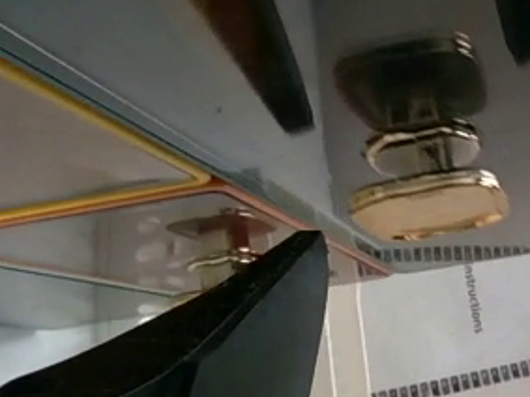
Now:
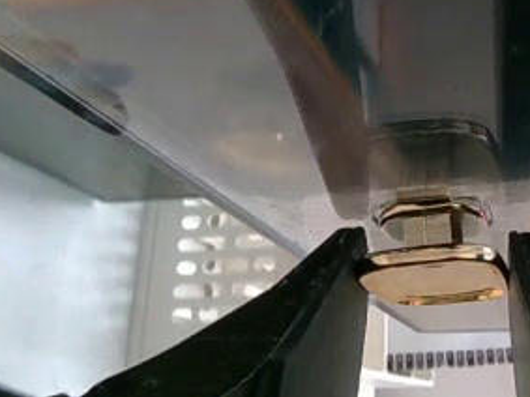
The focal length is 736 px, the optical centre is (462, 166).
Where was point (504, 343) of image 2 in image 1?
[485, 364]
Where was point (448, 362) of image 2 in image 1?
[433, 391]
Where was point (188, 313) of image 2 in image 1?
out of view
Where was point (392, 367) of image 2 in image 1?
out of view
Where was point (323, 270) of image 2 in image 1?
on the gripper
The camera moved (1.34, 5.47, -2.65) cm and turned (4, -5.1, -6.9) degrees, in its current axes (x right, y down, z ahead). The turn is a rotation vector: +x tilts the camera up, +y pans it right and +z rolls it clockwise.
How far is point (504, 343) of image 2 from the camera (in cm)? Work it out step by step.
Same point in image 1: (485, 364)
Lens distortion: small
Without the rotation = (485, 364) rotated by (-4, 5.1, 6.9) degrees = (524, 427)
Parallax in y = 427 - 343 = 84 px
Pixels from centre = 427 - 166 = 261 px
Depth = (focal length × move down - pixels from centre × move ahead) / parallax = (736 × 5.47 - 261 × (-2.65)) / 84 = (4025.92 - (-691.65)) / 84 = 4717.57 / 84 = 56.2 cm
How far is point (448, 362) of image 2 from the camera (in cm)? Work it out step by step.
Same point in image 1: (433, 391)
Lens distortion: small
Without the rotation = (433, 391) rotated by (-4, 5.1, 6.9) degrees = (468, 447)
Parallax in y = 447 - 362 = 85 px
Pixels from centre = 447 - 166 = 281 px
Depth = (focal length × move down - pixels from centre × move ahead) / parallax = (736 × 5.47 - 281 × (-2.65)) / 85 = (4025.92 - (-744.65)) / 85 = 4770.57 / 85 = 56.1 cm
